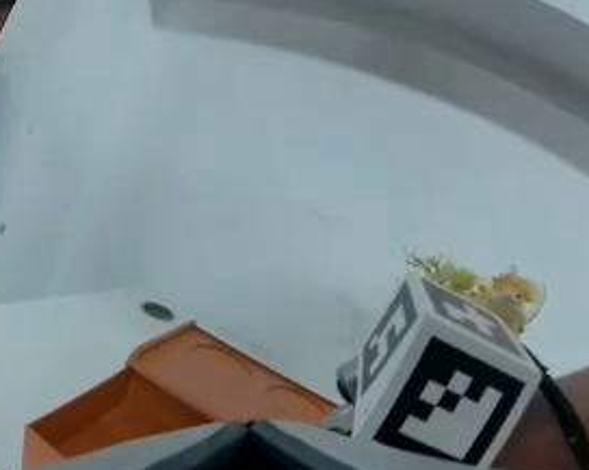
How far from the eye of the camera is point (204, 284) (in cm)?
64.2

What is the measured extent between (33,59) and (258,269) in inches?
28.18

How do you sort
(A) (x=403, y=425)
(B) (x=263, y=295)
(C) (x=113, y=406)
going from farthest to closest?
(B) (x=263, y=295), (C) (x=113, y=406), (A) (x=403, y=425)

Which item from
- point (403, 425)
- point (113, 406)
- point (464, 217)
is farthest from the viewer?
point (464, 217)

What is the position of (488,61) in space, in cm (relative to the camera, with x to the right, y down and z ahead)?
(37.2, -33.2, 55.9)

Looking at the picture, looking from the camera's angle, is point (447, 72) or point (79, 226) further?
point (79, 226)

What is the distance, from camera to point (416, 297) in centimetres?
15.3

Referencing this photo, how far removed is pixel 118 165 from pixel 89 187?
101 millimetres

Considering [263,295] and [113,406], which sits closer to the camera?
[113,406]

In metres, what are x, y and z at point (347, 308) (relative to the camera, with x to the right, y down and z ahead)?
(0.097, 0.132, 0.581)

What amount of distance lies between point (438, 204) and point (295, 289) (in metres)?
0.298

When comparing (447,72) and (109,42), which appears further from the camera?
(109,42)

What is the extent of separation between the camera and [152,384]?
0.271 m

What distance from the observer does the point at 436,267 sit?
1.443 ft

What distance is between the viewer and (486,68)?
55.9 cm

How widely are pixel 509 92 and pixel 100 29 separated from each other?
0.842 metres

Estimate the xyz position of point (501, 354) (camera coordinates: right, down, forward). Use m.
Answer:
(0.088, 0.048, 0.123)

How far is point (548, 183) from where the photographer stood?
524 millimetres

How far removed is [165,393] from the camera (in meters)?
0.268

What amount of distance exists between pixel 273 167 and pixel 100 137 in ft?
1.492

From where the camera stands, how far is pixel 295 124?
628mm

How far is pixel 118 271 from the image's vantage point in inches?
27.22

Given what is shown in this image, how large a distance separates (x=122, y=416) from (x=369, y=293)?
0.440 metres
